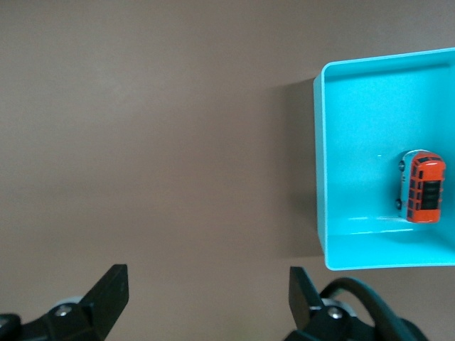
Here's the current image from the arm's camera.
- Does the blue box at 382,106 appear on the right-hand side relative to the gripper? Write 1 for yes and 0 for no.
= 1
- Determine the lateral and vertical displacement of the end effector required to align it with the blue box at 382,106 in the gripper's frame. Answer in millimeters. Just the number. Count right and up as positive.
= (278, 135)
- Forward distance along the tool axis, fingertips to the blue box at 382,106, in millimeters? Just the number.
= 321
